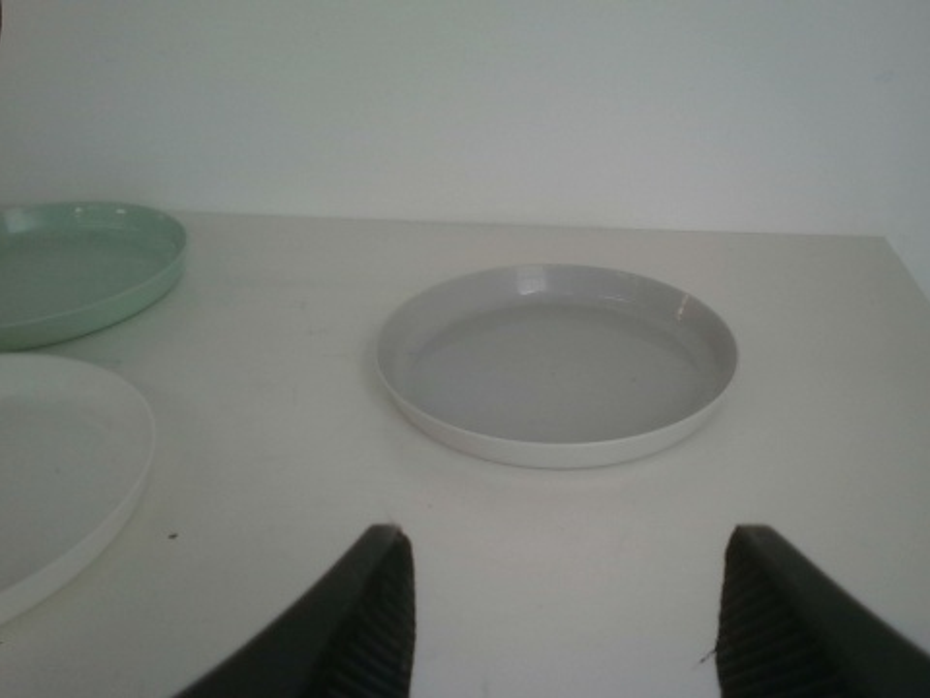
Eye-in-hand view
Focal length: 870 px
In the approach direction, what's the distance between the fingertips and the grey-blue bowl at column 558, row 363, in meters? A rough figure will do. 0.34
